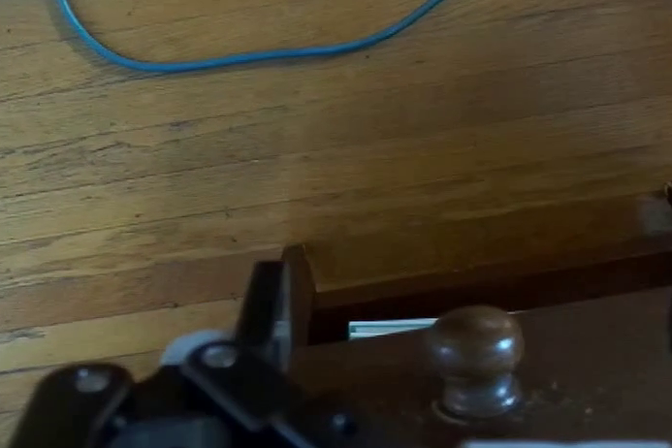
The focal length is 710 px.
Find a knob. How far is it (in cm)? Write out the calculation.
Position in the image: (476, 333)
Endpoints: (466, 307), (492, 416)
Size in the image = √((492 - 466)² + (416 - 307)²) = 112 px
Physical size ≈ 3.0 cm
Distance from the camera = focal length × physical size / size in the image = 710 × 3.0 / 112 = 19.0 cm
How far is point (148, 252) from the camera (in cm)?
80.8
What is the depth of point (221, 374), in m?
0.11
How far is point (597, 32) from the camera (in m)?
0.74
